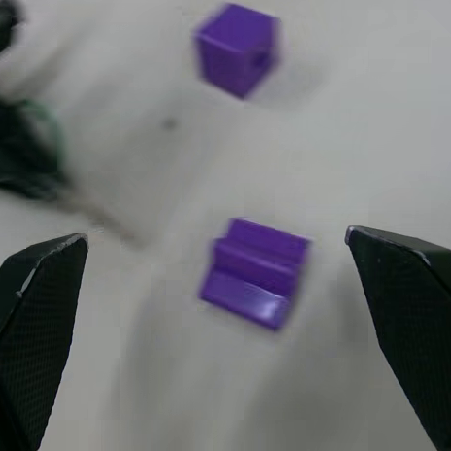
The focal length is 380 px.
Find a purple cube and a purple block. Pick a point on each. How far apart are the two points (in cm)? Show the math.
Purple cube: pixel (236, 42), depth ~ 16.4 cm
Purple block: pixel (258, 260), depth ~ 12.1 cm
Offset in the image plane ~ 9.0 cm
Depth offset = 16.4 - 12.1 = 4.3 cm
Distance = sqrt(offset in the image plane**2 + depth offset**2) = sqrt(9.0**2 + 4.3**2) = 10.0 cm
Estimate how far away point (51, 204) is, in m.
0.17
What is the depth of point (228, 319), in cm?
13.3
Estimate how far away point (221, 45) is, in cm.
16.4
